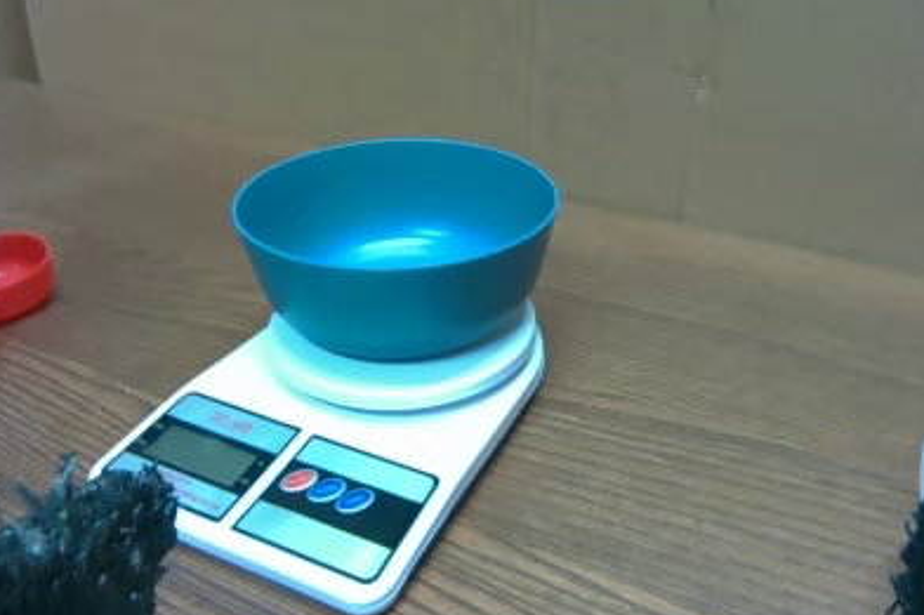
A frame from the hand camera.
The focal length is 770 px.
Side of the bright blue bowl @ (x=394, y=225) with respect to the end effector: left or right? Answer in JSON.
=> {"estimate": "left"}
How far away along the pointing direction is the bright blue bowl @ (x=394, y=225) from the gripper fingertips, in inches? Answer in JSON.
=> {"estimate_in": 14.3}
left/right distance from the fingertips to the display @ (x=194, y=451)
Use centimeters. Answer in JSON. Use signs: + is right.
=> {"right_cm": -15.9}
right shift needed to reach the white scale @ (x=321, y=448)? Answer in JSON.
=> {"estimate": false}
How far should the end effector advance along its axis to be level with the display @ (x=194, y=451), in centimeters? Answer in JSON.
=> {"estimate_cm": 19.6}
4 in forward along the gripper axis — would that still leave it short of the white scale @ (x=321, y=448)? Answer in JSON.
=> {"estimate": true}
